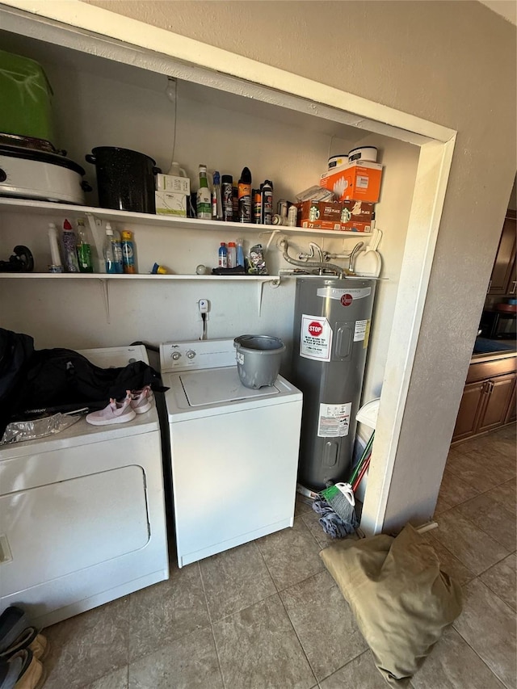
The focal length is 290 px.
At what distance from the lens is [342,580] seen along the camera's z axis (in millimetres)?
1285

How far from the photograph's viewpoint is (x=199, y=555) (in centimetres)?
148

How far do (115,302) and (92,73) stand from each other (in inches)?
41.9

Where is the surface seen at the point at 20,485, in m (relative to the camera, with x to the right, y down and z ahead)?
(-0.85, 0.50, 1.03)

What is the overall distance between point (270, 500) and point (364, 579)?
21.1 inches

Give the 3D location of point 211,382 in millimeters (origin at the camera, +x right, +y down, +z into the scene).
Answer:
(-258, 207, 1582)

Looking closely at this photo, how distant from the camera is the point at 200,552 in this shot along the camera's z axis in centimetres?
147

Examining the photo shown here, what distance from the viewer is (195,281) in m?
1.76

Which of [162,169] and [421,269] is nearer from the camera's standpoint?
[421,269]

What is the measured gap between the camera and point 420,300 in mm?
1207

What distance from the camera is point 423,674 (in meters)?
1.12

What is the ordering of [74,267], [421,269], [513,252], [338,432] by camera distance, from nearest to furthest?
[421,269], [74,267], [338,432], [513,252]

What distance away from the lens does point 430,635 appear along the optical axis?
3.70 feet

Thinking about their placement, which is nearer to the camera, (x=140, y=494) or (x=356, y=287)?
(x=140, y=494)

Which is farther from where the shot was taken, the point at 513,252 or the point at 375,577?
the point at 513,252

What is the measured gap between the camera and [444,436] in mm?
1562

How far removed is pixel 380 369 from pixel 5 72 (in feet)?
7.35

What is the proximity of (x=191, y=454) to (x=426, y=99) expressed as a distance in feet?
5.30

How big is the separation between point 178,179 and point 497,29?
1.34 m

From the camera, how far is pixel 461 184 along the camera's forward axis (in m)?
1.13

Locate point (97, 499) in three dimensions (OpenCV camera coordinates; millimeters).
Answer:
(-643, 618, 1156)

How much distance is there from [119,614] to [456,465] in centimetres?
248

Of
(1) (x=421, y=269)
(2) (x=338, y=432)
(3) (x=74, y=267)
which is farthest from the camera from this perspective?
(2) (x=338, y=432)
